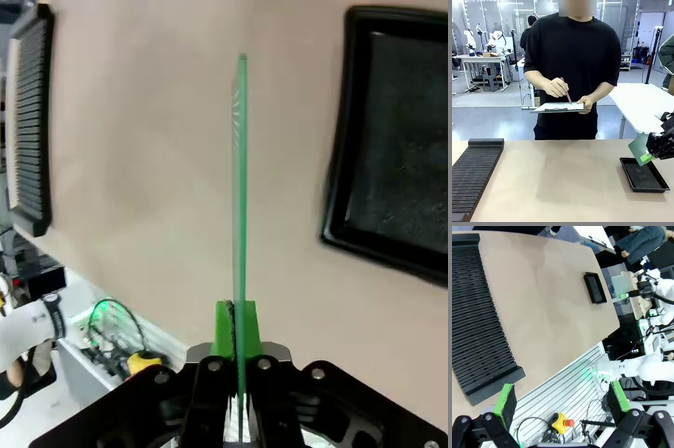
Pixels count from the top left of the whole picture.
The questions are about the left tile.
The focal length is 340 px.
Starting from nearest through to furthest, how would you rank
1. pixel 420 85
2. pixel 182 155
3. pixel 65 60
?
pixel 420 85 → pixel 182 155 → pixel 65 60

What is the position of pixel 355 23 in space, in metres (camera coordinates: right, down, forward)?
(0.096, -0.147, 0.203)

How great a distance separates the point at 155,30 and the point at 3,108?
143.1 centimetres

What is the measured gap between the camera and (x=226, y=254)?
0.362 m

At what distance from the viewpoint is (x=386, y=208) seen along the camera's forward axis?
236 mm

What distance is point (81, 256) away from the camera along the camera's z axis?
0.584m

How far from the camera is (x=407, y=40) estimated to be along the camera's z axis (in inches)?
7.70

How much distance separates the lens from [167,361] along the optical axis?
0.747m

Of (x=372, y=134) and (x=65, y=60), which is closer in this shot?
(x=372, y=134)

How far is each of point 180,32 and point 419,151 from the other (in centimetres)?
28.4

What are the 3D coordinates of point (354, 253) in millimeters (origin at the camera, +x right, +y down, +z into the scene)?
(101, 22, 246)

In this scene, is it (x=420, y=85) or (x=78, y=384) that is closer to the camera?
(x=420, y=85)

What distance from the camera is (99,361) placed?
0.966m

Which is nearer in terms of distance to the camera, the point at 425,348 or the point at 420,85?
the point at 420,85

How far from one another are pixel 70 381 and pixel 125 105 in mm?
1122

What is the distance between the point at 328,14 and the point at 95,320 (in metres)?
0.891

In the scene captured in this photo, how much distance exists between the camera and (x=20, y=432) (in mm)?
2041

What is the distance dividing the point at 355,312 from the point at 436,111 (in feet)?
0.600

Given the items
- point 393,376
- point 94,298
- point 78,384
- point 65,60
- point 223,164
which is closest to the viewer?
point 393,376

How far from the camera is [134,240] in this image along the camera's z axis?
465mm

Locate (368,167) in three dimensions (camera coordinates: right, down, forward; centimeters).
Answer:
(11.0, -4.3, 23.8)

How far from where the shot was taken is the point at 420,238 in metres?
0.223

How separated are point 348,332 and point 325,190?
13.2 cm
